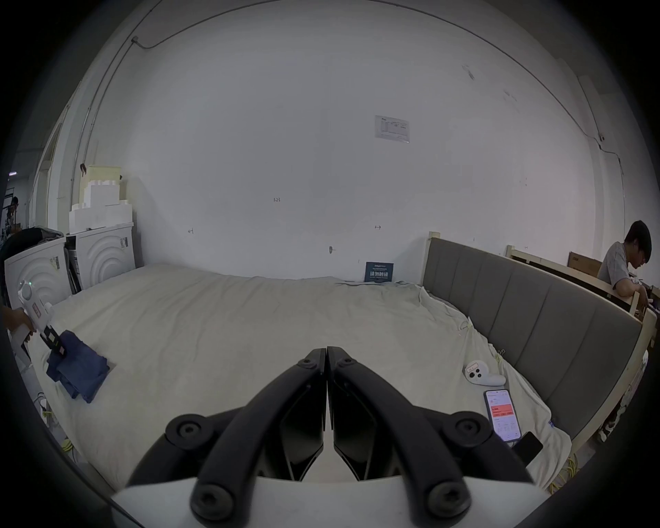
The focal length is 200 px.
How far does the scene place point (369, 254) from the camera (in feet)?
3.843

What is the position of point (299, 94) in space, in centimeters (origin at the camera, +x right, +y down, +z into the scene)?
(-19.3, -107.3, 91.1)

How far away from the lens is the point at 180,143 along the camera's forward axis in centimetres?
95.8

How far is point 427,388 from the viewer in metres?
0.373

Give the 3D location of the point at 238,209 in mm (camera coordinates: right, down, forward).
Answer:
(-568, -342, 1098)

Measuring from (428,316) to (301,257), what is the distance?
0.774m

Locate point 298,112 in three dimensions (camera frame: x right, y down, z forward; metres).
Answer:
(-0.196, -0.925, 0.949)

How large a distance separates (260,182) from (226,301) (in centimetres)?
72.0

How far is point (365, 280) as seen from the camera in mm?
1211

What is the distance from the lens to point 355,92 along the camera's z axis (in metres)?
0.910

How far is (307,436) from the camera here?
0.231 feet

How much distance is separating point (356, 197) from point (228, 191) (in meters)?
0.793

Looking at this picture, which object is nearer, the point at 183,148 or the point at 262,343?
the point at 262,343

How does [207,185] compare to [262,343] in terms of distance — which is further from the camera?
[207,185]

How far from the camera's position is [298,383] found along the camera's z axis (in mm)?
69

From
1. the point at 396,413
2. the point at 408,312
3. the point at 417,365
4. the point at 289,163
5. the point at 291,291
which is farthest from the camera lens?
the point at 289,163

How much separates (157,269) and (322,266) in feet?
3.864

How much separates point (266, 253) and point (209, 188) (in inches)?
23.28

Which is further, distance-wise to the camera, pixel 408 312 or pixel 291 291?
pixel 291 291

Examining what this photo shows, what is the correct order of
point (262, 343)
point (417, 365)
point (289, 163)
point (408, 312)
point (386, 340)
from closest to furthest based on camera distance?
point (417, 365) < point (262, 343) < point (386, 340) < point (408, 312) < point (289, 163)

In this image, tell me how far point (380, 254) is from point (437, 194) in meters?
0.549

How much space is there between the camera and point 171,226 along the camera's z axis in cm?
111.2

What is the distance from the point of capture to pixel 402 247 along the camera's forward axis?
45.73 inches
